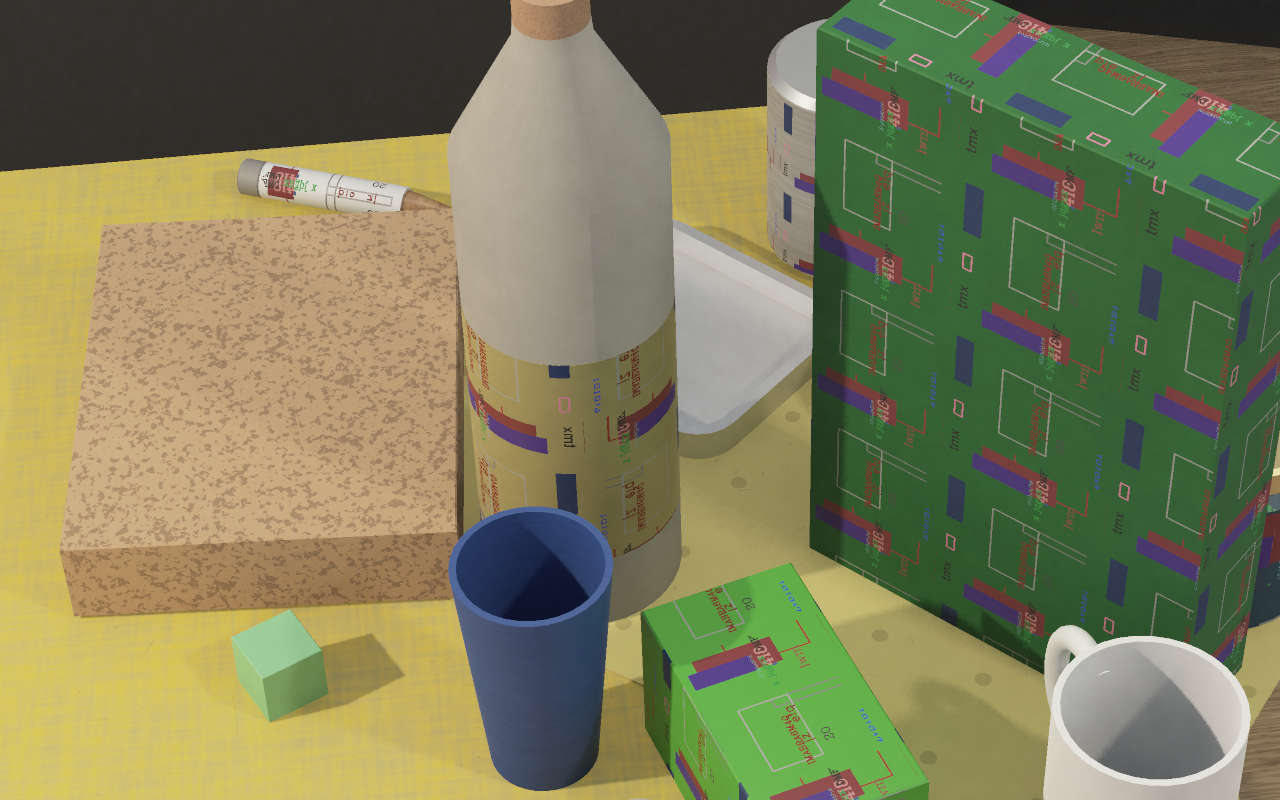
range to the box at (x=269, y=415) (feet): 4.5
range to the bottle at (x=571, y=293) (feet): 4.0
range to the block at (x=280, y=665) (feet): 4.2
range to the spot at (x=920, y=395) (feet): 4.1
